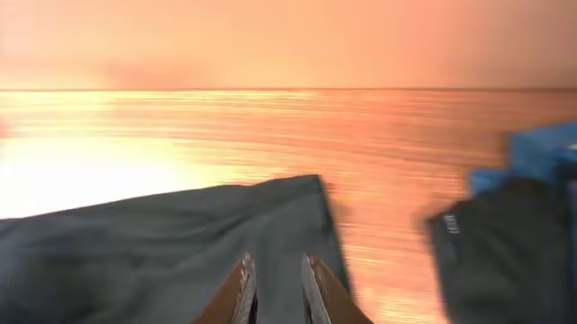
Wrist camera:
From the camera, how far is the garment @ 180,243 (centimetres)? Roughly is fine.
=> 36
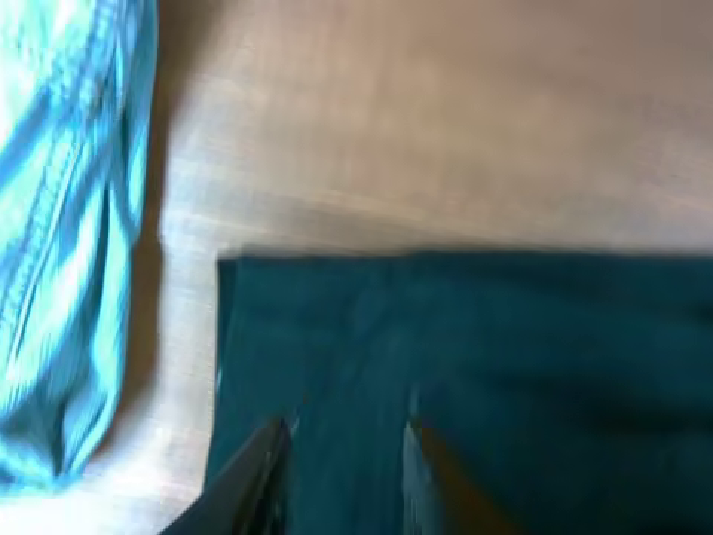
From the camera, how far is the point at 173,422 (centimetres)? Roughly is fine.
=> 23
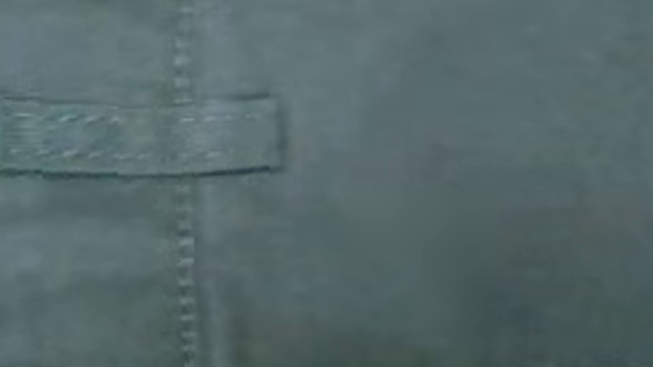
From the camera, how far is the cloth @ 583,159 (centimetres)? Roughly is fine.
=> 15
